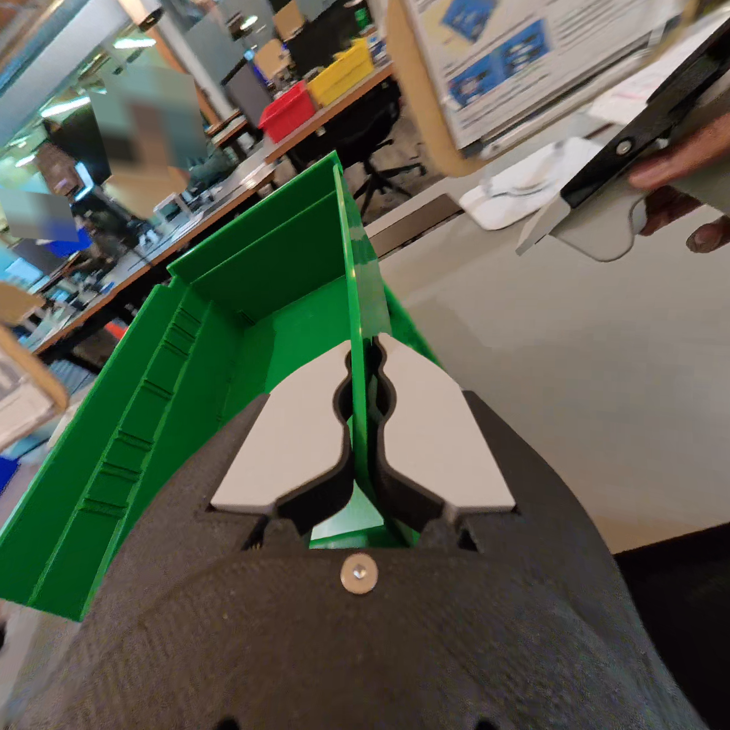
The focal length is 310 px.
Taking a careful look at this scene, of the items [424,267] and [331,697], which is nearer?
[331,697]

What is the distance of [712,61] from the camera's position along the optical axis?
13.7 centimetres

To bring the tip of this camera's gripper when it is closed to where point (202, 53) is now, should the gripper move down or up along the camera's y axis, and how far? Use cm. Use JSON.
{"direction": "up", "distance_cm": 476.3}

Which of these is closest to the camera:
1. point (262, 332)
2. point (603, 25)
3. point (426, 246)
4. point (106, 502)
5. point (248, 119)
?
point (106, 502)

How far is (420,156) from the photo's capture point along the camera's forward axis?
8.320ft

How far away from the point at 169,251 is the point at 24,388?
129.4cm

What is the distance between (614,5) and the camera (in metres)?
0.37

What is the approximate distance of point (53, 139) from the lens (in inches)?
53.59

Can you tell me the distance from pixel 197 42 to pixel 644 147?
702.4 centimetres

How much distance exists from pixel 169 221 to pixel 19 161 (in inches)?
222.62

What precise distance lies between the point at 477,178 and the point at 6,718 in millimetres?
1153

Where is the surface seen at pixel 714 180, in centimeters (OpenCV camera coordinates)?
(19.1, -10.1, 16.8)

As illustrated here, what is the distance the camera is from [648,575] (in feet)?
0.82

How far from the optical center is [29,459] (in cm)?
88.1

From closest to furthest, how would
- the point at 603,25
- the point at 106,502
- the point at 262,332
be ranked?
1. the point at 106,502
2. the point at 262,332
3. the point at 603,25

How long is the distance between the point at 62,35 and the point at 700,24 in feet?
24.86

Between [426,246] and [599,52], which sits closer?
[599,52]

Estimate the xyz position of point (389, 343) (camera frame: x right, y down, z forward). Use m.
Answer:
(0.009, -0.008, 0.120)

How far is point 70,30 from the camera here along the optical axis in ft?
14.61

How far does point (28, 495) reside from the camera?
0.18m

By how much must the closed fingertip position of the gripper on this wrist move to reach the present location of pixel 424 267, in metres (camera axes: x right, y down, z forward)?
(0.114, -0.177, 0.438)

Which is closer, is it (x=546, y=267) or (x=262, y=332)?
(x=262, y=332)

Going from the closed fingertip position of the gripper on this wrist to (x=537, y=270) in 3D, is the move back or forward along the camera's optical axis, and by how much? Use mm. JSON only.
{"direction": "forward", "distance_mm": 310}

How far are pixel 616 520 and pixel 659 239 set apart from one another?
356 mm

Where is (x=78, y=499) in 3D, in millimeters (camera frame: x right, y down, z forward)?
(-181, 85, 193)

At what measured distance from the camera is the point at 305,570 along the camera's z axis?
0.05m

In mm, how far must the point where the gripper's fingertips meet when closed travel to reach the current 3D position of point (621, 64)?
550
